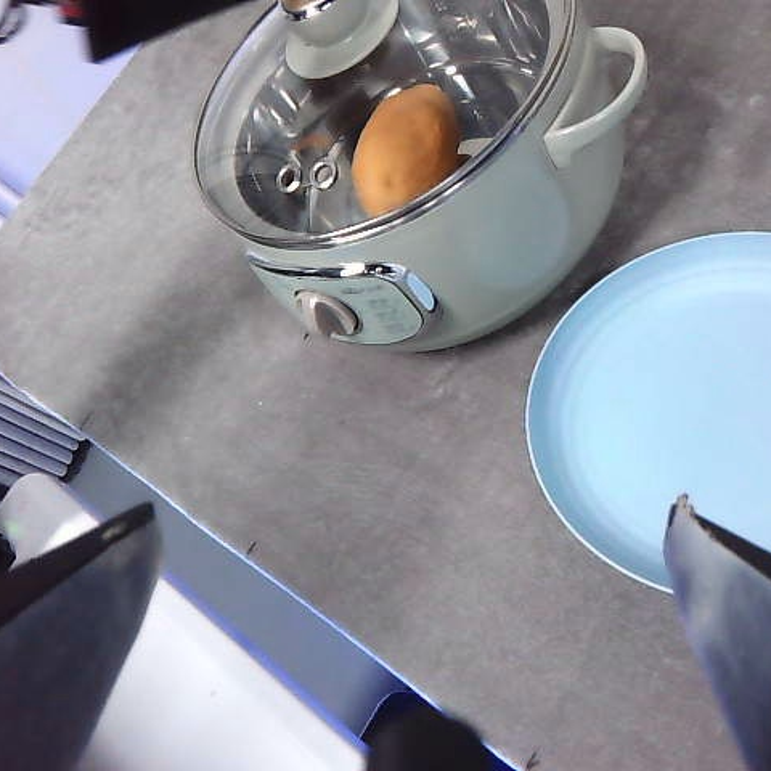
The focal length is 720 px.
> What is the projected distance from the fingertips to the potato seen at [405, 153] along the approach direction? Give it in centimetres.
~33.2 centimetres
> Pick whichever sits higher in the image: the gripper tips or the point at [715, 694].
the gripper tips
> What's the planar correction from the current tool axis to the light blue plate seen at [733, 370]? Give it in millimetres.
right: 169 millimetres, down: 61 millimetres
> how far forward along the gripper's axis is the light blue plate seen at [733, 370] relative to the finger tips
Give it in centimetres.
~24.7 centimetres
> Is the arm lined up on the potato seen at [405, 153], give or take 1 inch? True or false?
false
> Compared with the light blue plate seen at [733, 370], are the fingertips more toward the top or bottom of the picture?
bottom
